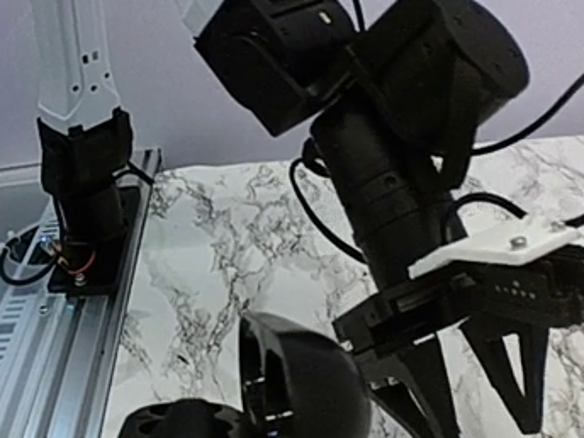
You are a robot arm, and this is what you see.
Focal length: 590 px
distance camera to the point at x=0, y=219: 649 millimeters
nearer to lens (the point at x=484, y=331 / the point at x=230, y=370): the point at x=484, y=331
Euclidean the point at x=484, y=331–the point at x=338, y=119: 140 millimeters
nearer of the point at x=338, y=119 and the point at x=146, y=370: the point at x=338, y=119
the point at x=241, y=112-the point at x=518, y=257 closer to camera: the point at x=518, y=257
